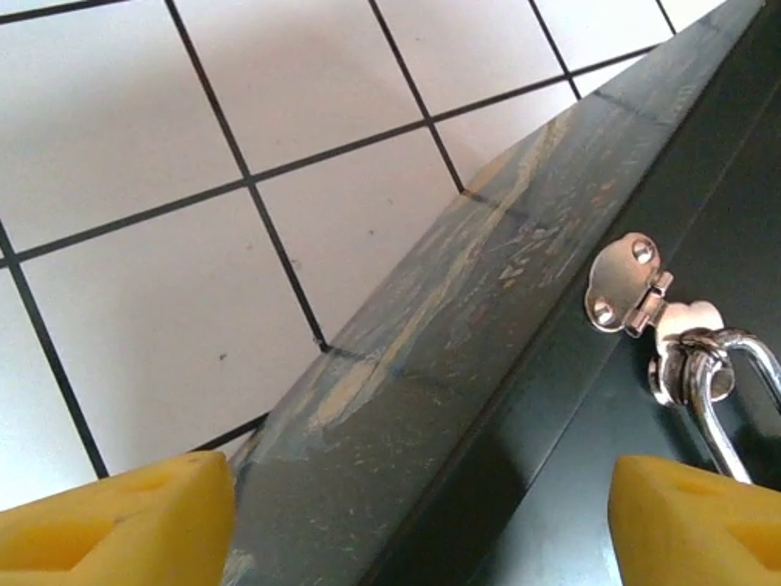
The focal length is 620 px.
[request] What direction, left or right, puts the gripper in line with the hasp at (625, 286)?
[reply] right
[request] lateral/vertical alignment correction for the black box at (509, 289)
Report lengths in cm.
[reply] right 2.0 centimeters and up 0.4 centimeters
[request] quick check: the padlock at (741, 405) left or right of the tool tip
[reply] right
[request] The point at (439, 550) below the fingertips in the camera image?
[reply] yes
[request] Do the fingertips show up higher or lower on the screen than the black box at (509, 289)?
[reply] lower
